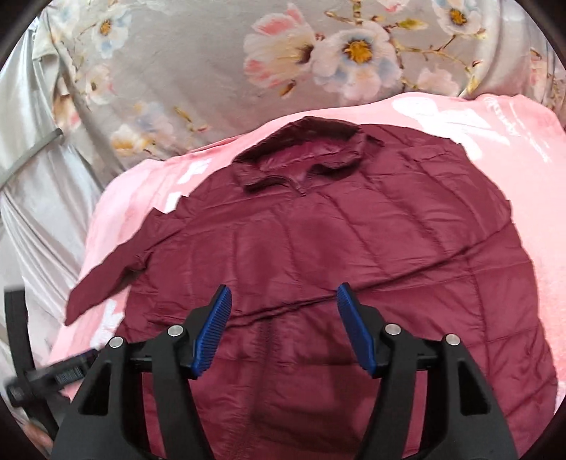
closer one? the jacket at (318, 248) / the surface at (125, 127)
jacket at (318, 248)
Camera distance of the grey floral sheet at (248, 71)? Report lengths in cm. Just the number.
39.1
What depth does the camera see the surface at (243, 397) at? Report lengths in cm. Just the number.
13.3
